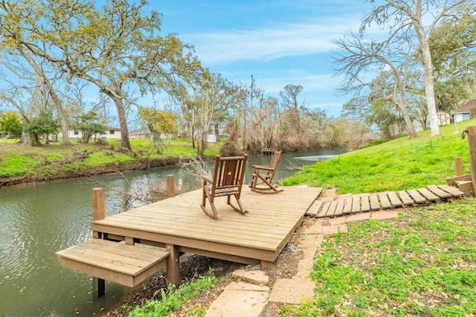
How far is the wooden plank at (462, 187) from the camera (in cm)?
431.2
